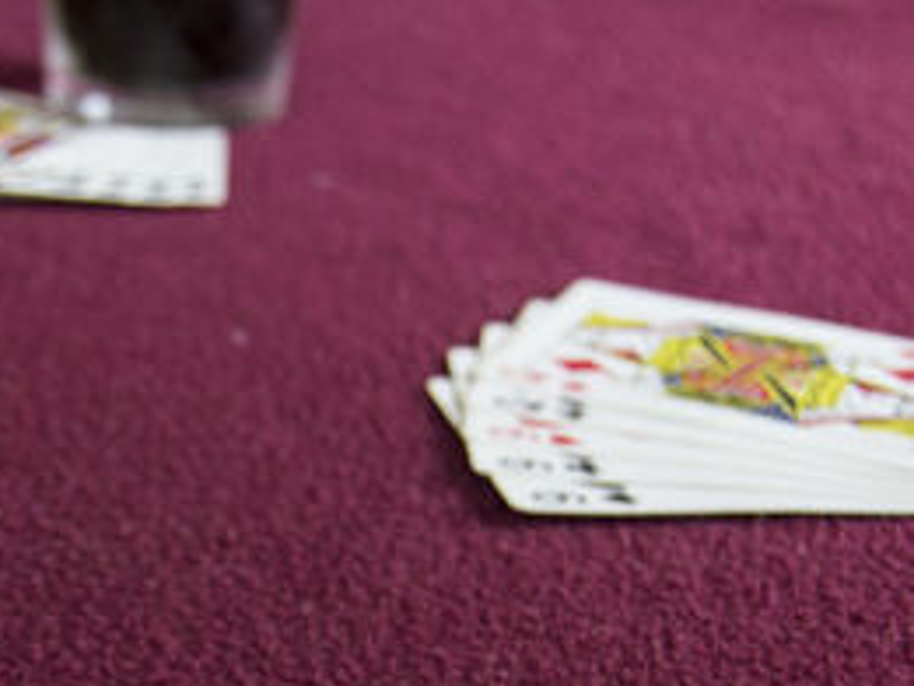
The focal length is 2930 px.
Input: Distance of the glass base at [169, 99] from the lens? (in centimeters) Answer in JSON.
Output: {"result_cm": 74.5}
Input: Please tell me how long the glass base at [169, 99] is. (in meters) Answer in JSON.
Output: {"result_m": 0.060}
